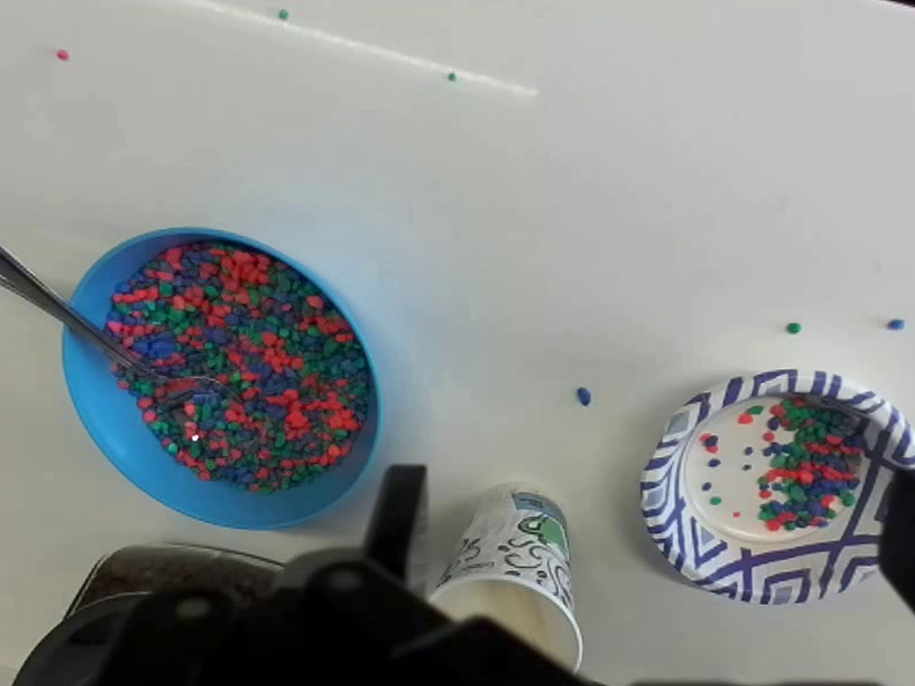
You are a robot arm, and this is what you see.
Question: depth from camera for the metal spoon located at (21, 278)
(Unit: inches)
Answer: Maybe 16.6 in.

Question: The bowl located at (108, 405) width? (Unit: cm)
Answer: That'd be about 17.8 cm.

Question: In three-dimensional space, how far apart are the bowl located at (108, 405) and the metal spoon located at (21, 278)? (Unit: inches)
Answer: 3.5 in

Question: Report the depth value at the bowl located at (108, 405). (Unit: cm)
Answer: I'd estimate 48.4 cm.

